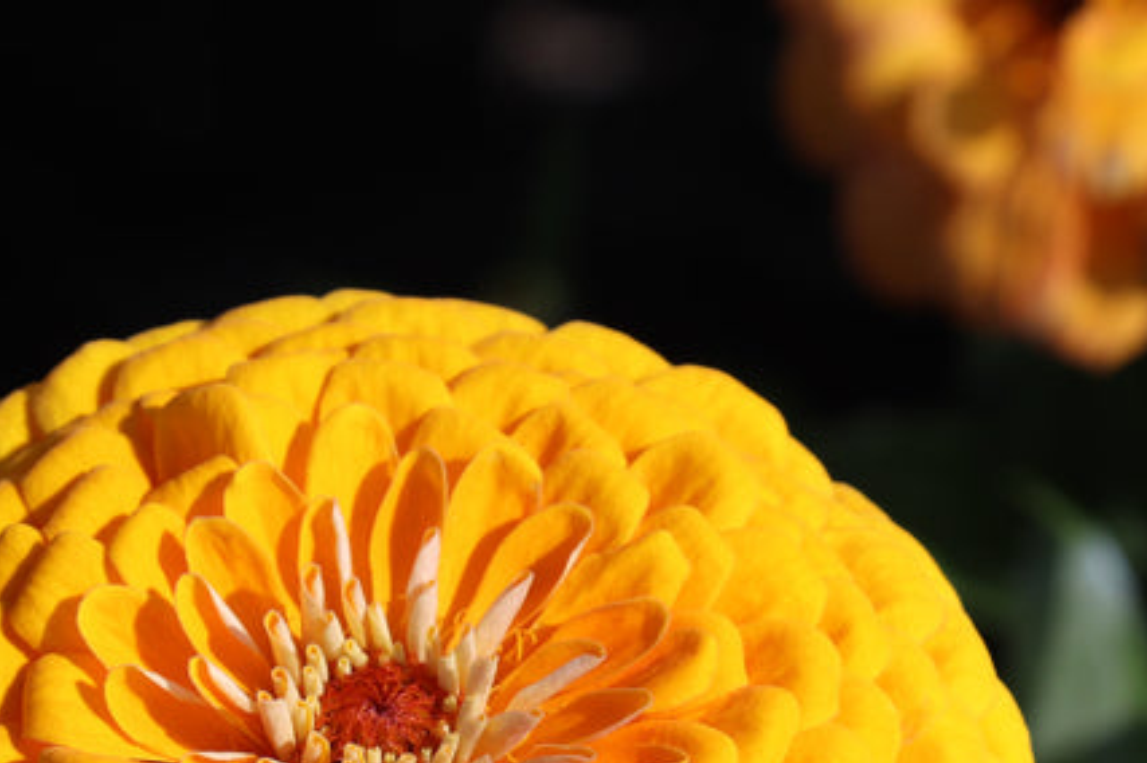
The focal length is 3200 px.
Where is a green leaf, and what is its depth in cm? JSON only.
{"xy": [1089, 640], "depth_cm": 30.0}
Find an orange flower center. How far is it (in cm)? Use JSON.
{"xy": [393, 705], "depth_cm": 20.0}
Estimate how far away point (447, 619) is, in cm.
20.4
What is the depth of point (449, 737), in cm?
19.4
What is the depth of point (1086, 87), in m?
0.281
